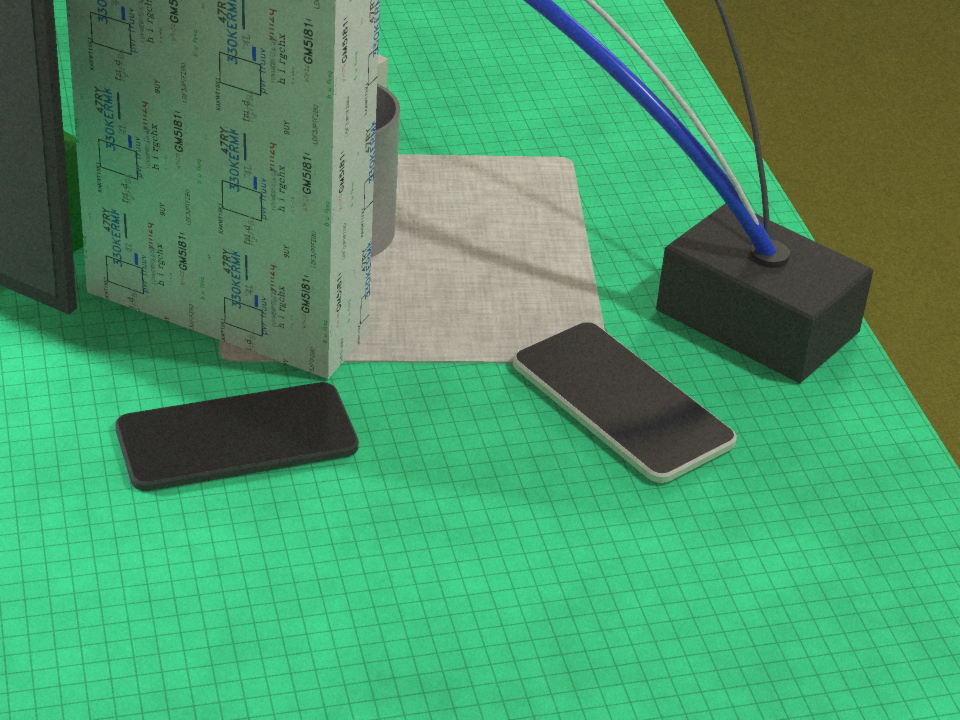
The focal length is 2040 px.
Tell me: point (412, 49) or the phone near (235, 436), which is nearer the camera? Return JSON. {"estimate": "phone near (235, 436)"}
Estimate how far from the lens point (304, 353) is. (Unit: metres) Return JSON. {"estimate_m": 1.38}
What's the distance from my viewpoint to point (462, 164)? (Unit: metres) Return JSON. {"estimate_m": 1.60}
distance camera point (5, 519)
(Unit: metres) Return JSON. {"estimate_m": 1.26}
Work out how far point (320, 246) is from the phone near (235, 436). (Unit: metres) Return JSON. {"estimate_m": 0.14}
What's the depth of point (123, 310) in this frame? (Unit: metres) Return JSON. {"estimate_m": 1.43}
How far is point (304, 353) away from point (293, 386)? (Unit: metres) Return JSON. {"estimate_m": 0.03}
